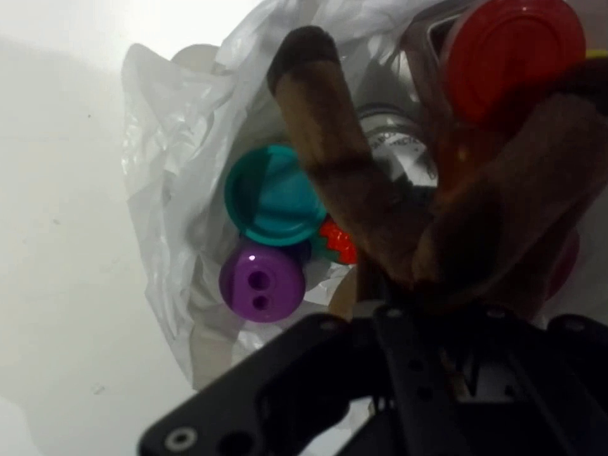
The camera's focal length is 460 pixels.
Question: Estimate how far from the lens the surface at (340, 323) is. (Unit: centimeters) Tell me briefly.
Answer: Approximately 12.1 centimetres.

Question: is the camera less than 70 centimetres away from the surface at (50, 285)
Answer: yes

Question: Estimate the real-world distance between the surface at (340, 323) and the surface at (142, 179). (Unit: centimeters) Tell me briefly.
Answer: Around 17.0 centimetres.

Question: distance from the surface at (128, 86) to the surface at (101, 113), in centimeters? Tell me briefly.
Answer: They're about 4.8 centimetres apart.

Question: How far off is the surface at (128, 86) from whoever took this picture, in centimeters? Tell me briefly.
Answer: The camera is 23.4 centimetres from the surface at (128, 86).

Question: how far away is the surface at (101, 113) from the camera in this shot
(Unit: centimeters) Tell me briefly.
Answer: 27.1 centimetres, roughly.

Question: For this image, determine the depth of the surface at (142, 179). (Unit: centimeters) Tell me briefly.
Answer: 25.2 centimetres, roughly.

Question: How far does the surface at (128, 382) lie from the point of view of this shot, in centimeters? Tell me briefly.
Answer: That's 34.8 centimetres.

